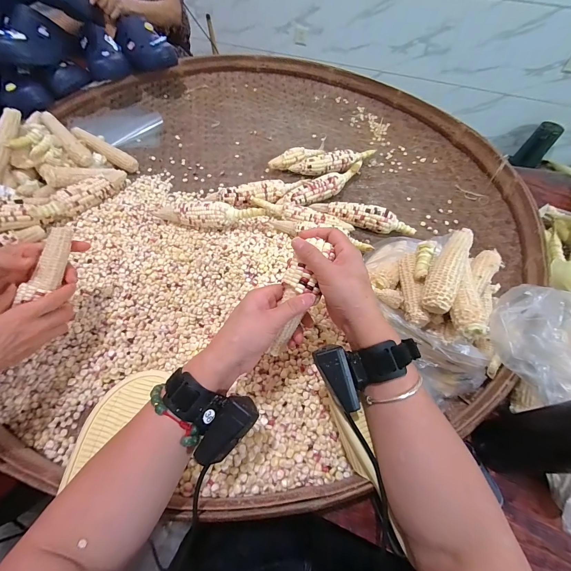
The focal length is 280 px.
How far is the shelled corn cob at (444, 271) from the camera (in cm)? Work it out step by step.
Endpoints: (460, 229), (433, 314)
Real size ≈ 12.2 cm
Size in pixels = √((460 - 433)² + (314 - 229)²) = 89 px
Distance from the camera = focal length × real size / size in pixels = 280 × 12.2 / 89 = 38.4 cm
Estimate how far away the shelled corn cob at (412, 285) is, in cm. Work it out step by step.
Endpoints: (404, 255), (420, 327)
Real size ≈ 10.5 cm
Size in pixels = √((420 - 404)² + (327 - 255)²) = 74 px
Distance from the camera = focal length × real size / size in pixels = 280 × 10.5 / 74 = 39.7 cm
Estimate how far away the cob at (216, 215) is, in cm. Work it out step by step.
Endpoints: (154, 215), (265, 215)
Real size ≈ 22.8 cm
Size in pixels = 265 - 154 = 111 px
Distance from the camera = focal length × real size / size in pixels = 280 × 22.8 / 111 = 57.5 cm
